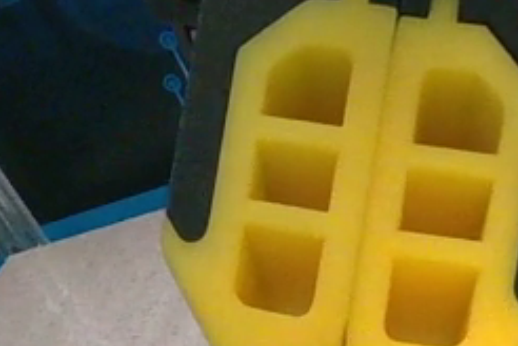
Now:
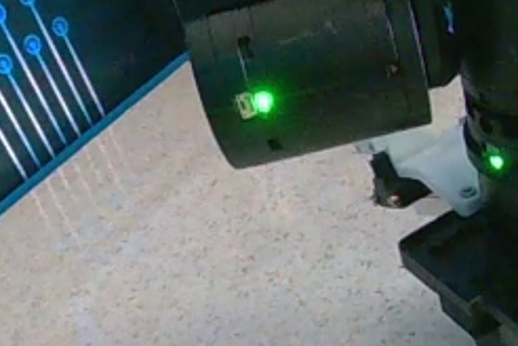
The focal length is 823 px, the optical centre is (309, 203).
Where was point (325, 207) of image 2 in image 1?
out of view
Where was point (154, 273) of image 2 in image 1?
out of view
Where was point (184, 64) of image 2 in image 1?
out of view
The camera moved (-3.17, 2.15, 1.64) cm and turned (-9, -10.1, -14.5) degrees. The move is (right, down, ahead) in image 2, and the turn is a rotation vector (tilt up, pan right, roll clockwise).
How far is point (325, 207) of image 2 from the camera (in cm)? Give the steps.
Same point in image 1: out of view, so can't triangulate
Depth: about 51.9 cm
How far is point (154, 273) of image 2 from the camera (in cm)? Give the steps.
Same point in image 1: out of view, so can't triangulate
Depth: about 51.5 cm
